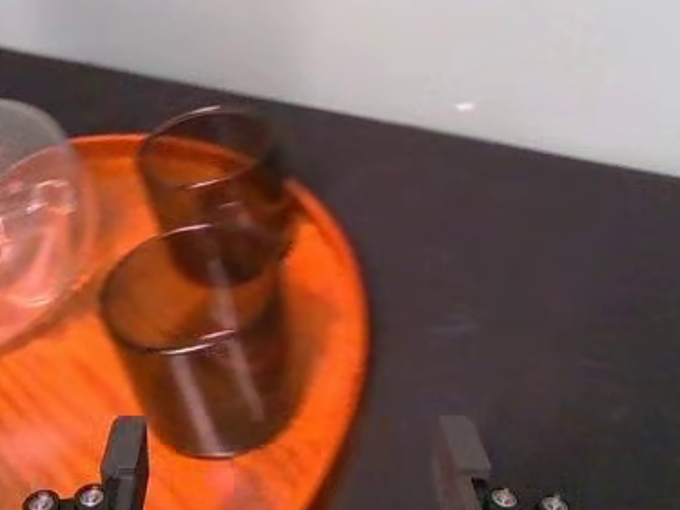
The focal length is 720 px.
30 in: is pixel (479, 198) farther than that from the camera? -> nope
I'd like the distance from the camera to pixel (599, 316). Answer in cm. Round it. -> 31 cm.
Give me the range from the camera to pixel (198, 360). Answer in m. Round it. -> It's roughly 0.23 m from the lens.
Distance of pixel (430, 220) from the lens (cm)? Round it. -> About 37 cm.
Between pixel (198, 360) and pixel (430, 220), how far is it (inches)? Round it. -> Roughly 7 in.
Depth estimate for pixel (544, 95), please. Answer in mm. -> Estimated at 400 mm.
